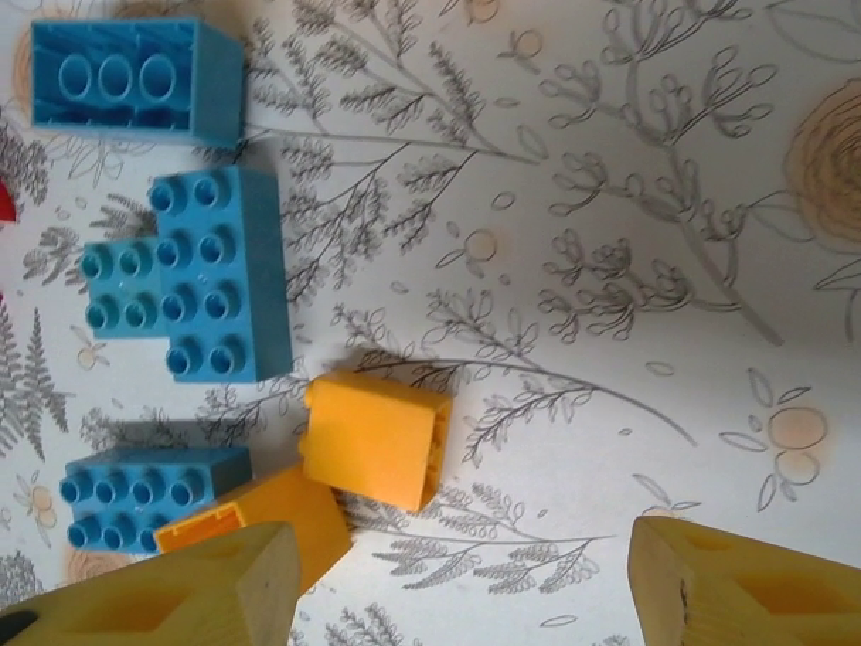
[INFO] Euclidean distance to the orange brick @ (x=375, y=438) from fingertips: 0.067 m
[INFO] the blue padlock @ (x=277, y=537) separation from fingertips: blue padlock not visible
